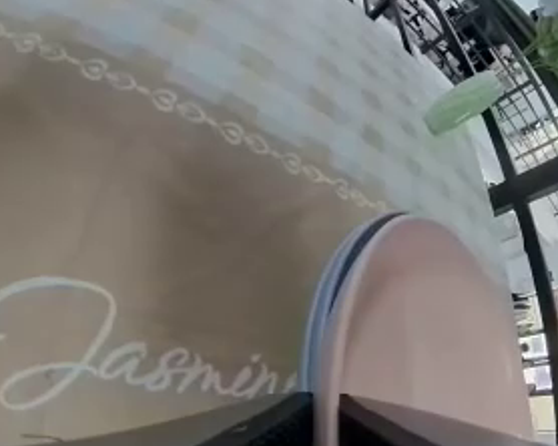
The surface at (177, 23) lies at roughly 0.23 meters from the camera.
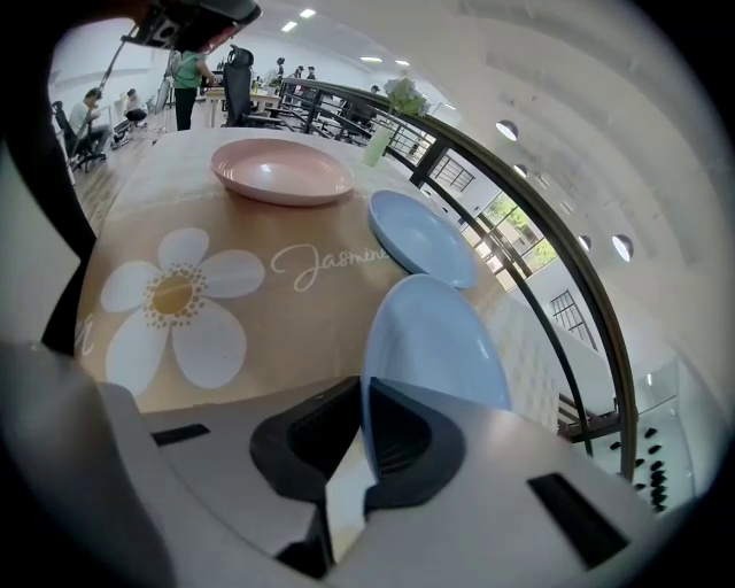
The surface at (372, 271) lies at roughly 0.23 meters from the camera.
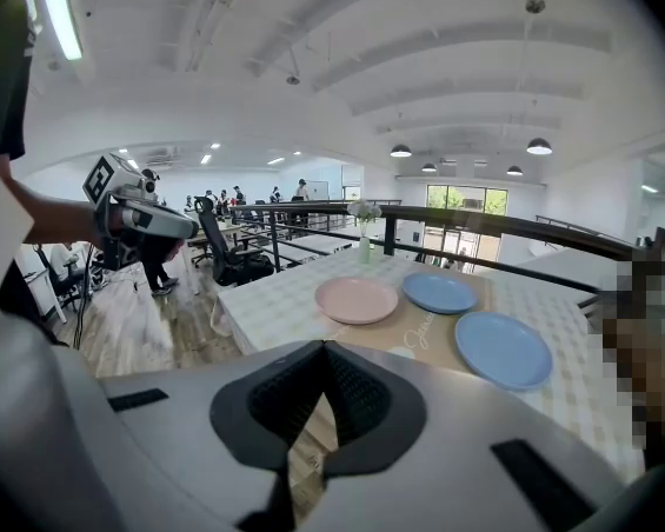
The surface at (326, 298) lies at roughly 0.57 meters from the camera.
